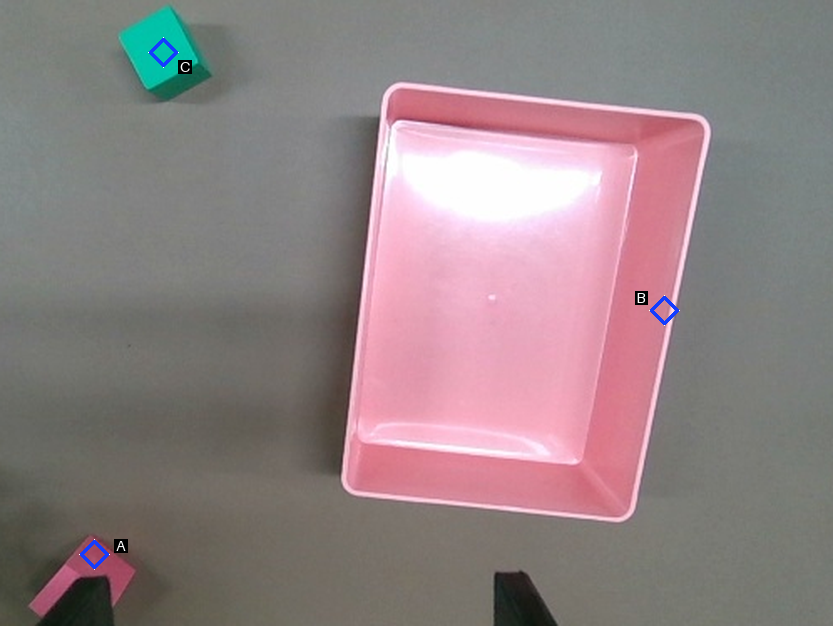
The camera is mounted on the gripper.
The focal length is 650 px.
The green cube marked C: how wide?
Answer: 5.5 centimeters
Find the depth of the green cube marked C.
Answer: 51.9 centimeters
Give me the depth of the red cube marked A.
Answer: 63.8 centimeters
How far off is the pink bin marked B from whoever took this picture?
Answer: 50.6 centimeters
